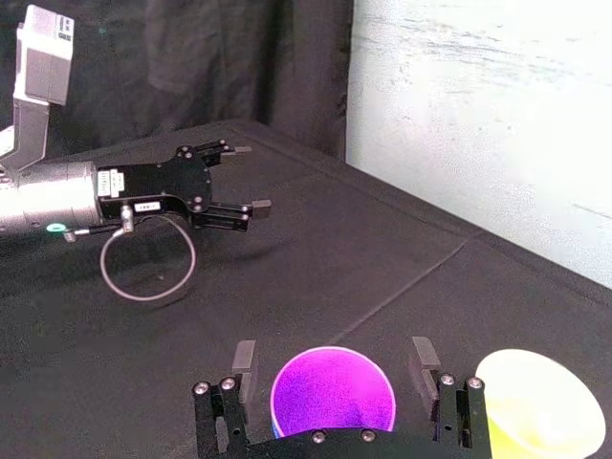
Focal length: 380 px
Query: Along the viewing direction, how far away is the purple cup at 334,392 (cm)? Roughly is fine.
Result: It's about 23 cm away.
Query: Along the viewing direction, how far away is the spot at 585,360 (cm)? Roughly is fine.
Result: It's about 32 cm away.
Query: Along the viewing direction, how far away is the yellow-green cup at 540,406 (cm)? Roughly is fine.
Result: It's about 23 cm away.
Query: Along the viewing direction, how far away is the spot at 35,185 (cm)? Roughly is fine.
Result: It's about 30 cm away.
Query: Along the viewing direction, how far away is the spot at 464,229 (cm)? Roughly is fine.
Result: It's about 48 cm away.
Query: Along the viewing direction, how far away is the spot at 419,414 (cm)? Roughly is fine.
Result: It's about 28 cm away.
